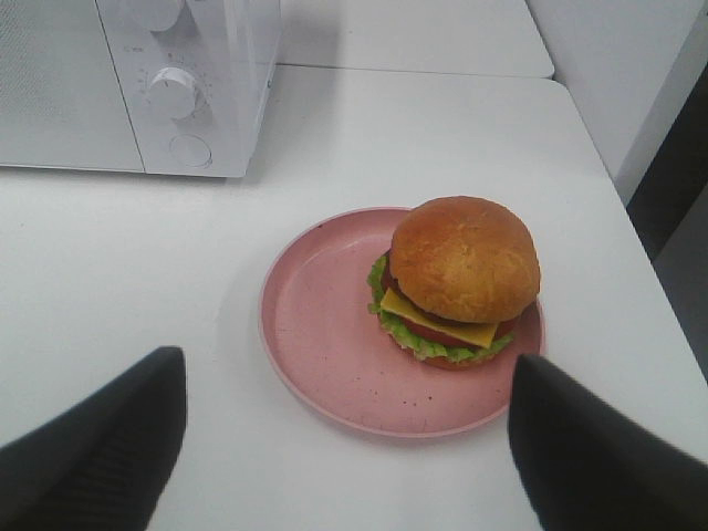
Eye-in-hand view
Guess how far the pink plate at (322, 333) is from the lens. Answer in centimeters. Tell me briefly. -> Close to 40.1 centimetres.
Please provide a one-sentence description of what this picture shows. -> A burger with cheese, tomato and lettuce rests on a pink plate on a white surface, with the dark fingers of a gripper in the foreground and an appliance with round knobs behind.
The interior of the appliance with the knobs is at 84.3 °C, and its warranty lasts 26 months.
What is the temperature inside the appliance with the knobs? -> 84.3 °C
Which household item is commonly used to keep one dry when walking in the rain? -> An umbrella
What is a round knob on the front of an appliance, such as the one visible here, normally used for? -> Adjusting a setting
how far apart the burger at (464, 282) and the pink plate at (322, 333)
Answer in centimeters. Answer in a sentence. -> I get 11.7 centimetres.
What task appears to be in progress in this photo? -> Picking up or placing a burger
